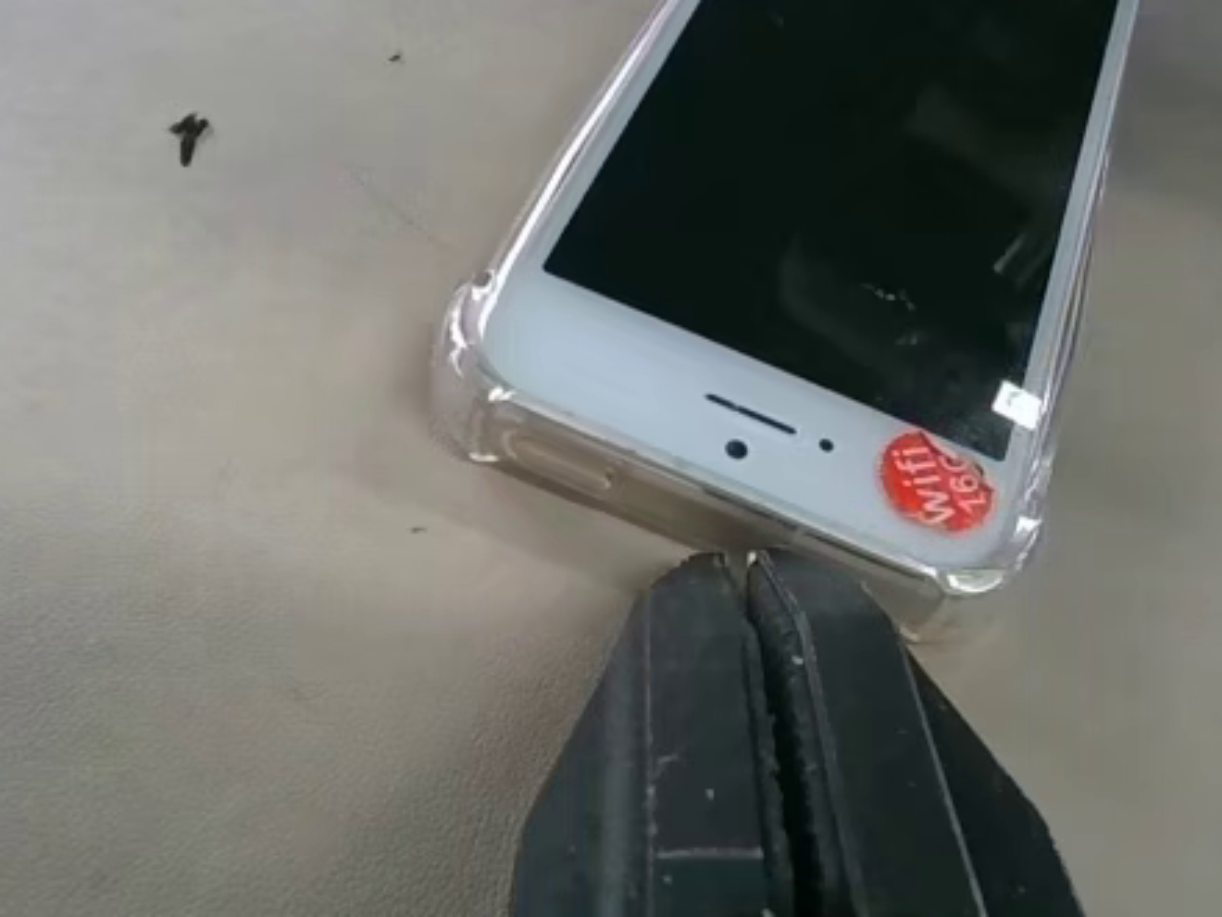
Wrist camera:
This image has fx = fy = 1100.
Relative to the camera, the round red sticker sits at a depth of one hundred six millimetres.
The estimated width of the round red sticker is eleven millimetres.
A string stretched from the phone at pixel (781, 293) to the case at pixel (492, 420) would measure thirty-four millimetres.
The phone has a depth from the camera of one hundred fourteen millimetres.
